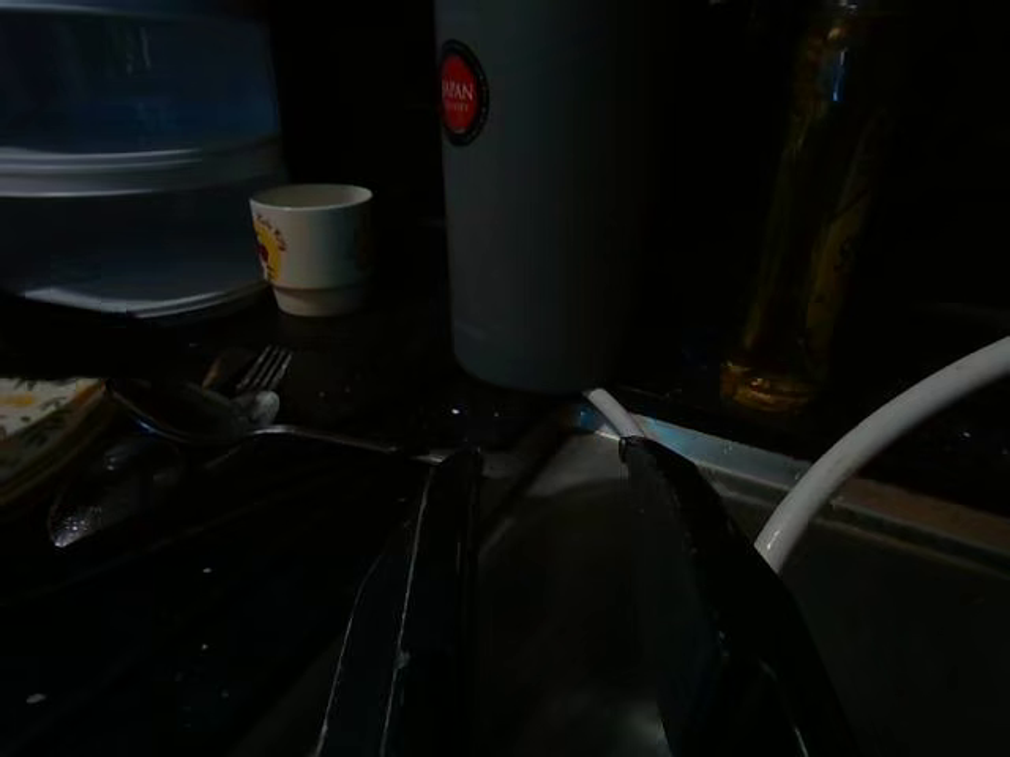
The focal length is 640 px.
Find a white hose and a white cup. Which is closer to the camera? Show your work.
White hose: at (983, 366), depth ~ 20.2 cm
White cup: at (313, 227), depth ~ 40.5 cm
Compare the depths: 20.2 < 40.5
Closer to the camera: white hose
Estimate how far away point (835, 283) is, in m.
0.30
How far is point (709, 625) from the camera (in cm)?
6.6
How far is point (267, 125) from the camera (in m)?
0.45
